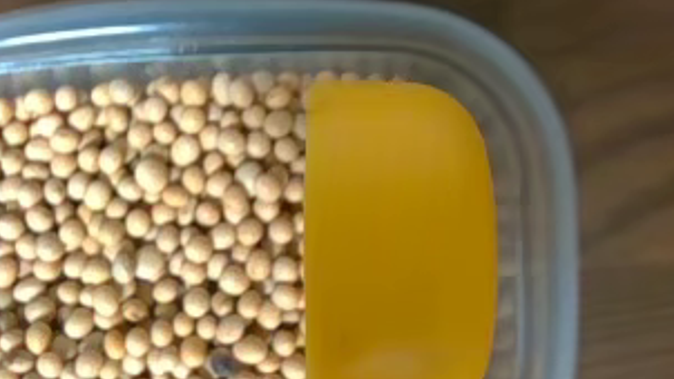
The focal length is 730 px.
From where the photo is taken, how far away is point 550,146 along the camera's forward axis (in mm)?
156

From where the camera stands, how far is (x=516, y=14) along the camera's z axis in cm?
22.8

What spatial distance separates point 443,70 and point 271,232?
0.054m

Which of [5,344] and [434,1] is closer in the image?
[5,344]

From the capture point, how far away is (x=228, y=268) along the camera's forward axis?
170mm

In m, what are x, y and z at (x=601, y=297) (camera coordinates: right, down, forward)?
(0.085, 0.035, 0.235)

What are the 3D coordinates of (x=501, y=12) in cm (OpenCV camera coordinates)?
(5.0, -5.4, 22.8)

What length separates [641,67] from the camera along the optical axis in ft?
0.761

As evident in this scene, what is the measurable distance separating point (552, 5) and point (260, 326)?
0.135m

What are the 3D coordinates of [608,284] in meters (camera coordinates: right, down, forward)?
(0.087, 0.031, 0.235)

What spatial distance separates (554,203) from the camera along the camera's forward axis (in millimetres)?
160

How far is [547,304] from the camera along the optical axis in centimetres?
16.3

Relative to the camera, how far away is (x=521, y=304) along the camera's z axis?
170mm

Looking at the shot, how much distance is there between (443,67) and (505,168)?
27 millimetres

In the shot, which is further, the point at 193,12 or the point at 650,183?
the point at 650,183

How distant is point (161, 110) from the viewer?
0.171 metres

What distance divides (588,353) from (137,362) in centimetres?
14.6

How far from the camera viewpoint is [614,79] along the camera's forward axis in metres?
0.232

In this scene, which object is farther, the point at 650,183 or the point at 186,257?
the point at 650,183

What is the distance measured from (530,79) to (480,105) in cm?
1.3

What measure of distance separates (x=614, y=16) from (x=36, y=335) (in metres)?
0.190
